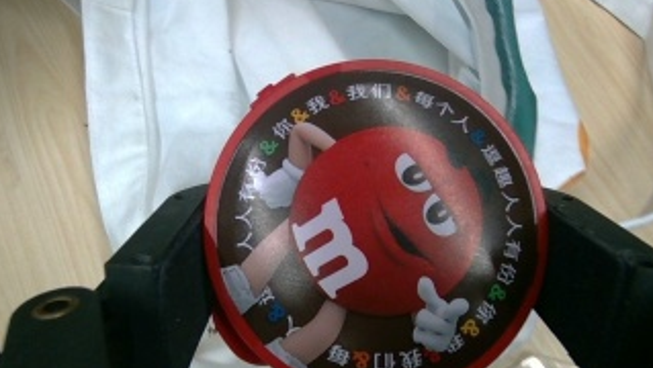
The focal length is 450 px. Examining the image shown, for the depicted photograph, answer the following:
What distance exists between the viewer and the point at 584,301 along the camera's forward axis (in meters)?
0.07

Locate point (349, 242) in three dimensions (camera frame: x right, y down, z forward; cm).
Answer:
(0.4, 1.0, 7.9)

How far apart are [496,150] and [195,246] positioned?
56mm

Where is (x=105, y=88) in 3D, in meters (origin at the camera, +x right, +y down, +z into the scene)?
(-0.119, -0.052, 0.240)

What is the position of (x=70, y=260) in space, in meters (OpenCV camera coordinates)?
(-0.146, 0.044, 0.253)

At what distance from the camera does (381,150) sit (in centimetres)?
8.0

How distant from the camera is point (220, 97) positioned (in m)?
0.26

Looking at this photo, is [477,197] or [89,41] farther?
[89,41]

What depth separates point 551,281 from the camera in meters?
0.08

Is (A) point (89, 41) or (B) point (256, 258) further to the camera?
(A) point (89, 41)

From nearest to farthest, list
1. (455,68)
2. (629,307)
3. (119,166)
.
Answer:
(629,307)
(119,166)
(455,68)

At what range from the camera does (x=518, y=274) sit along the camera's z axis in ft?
0.26

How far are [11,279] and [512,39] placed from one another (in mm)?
291

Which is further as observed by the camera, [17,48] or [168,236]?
[17,48]

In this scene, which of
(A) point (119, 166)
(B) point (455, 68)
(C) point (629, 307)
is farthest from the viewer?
(B) point (455, 68)

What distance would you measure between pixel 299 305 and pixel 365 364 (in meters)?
0.02

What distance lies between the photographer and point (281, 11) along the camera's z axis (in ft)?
0.98

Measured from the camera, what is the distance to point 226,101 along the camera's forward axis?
0.835ft

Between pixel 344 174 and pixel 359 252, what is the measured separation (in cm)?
1.4

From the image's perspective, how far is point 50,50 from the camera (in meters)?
0.28

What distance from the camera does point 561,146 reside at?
22.5cm

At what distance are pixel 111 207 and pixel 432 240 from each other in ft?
0.60

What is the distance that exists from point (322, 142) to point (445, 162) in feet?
0.07
